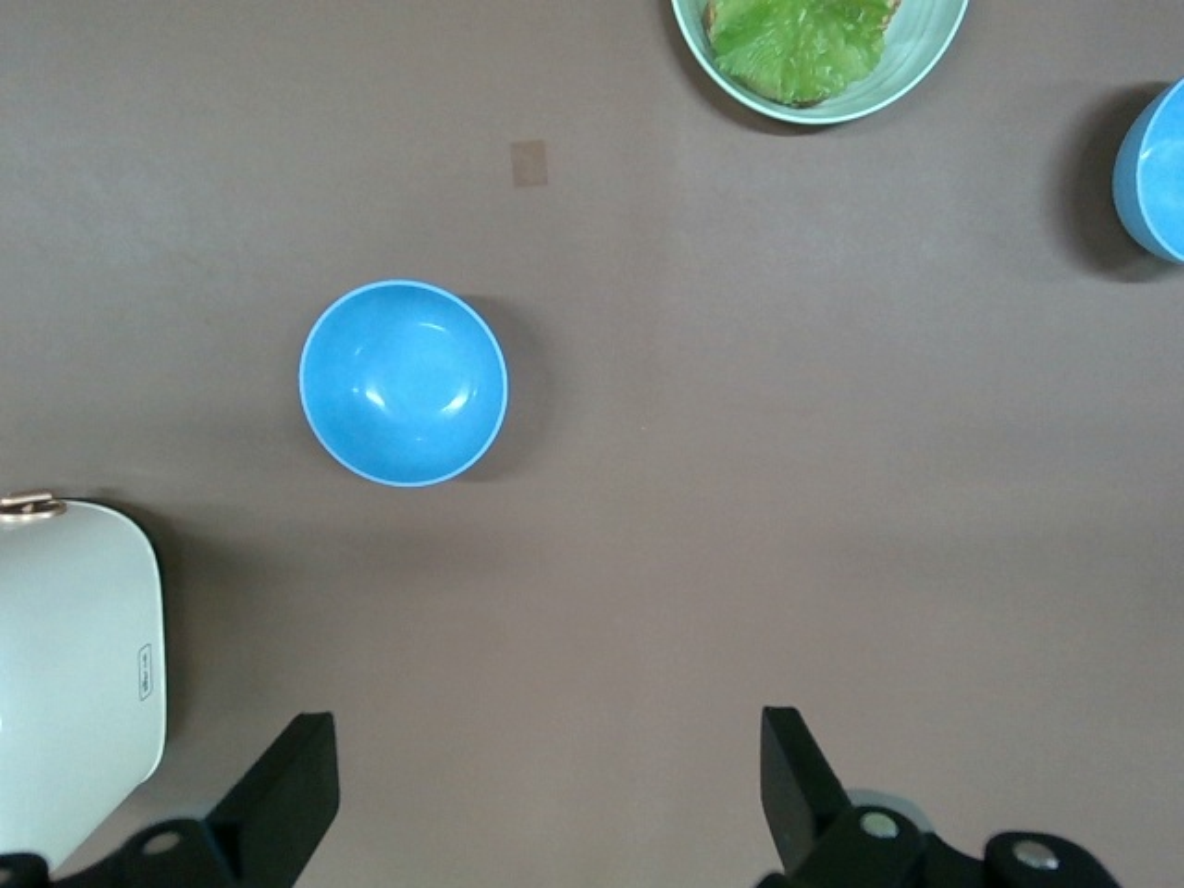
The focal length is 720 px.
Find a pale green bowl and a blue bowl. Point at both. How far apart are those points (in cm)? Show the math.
Pale green bowl: at (922, 28), depth ≈ 47.5 cm
Blue bowl: at (404, 383), depth ≈ 51.0 cm
Difference across the image ≈ 42.5 cm
Depth difference = 51.0 − 47.5 = 3.5 cm
Straight-line distance = √(difference across the image² + depth difference²) = √(42.5² + 3.5²) = 42.6 cm
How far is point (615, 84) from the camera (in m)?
0.486
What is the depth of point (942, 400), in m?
0.534
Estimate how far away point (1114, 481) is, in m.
0.549
